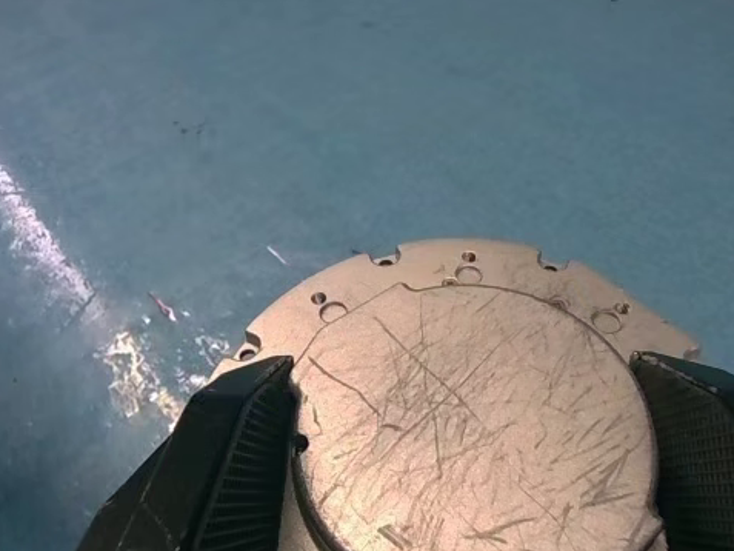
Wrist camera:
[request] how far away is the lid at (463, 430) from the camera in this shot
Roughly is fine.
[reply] About 9 cm.
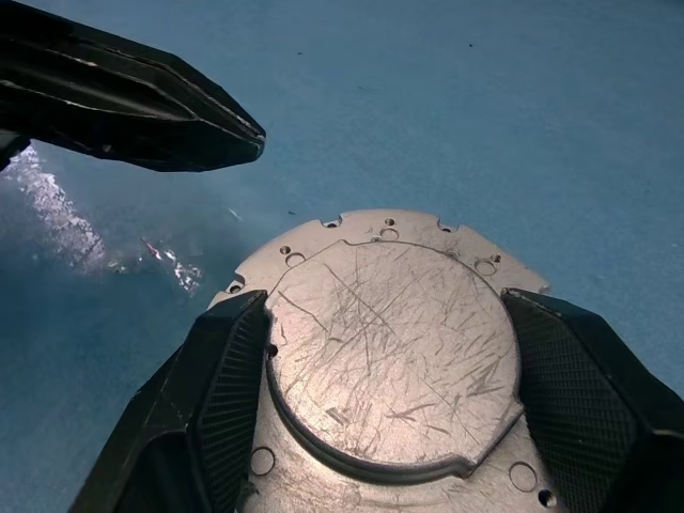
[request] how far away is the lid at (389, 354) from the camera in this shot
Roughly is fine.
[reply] About 9 cm.
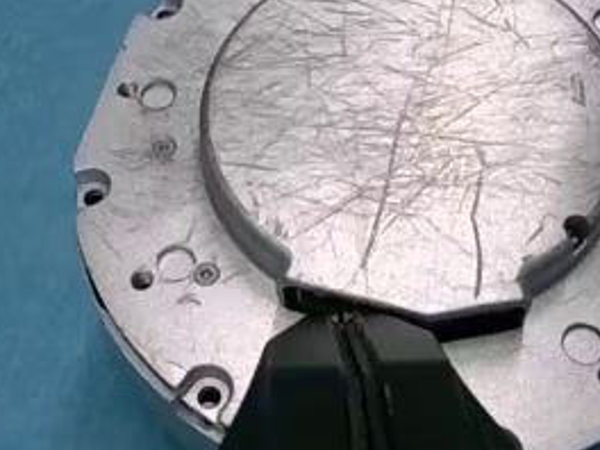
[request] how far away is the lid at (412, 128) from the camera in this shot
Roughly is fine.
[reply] About 12 cm.
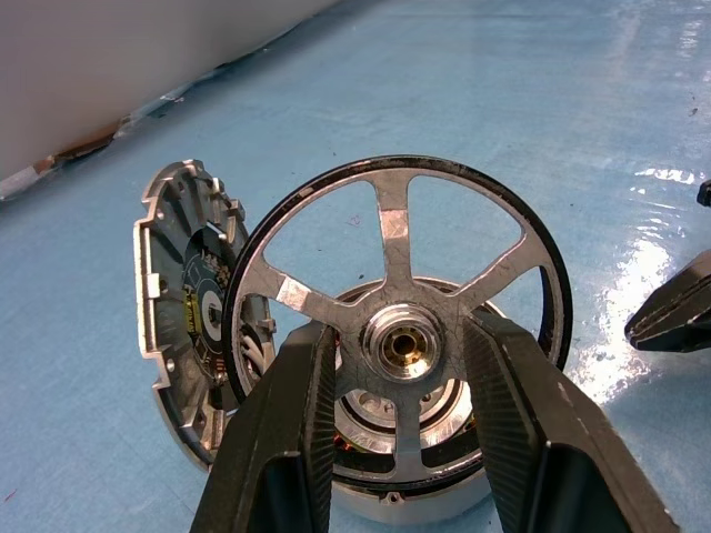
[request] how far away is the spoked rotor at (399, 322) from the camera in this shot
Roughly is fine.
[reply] About 10 cm.
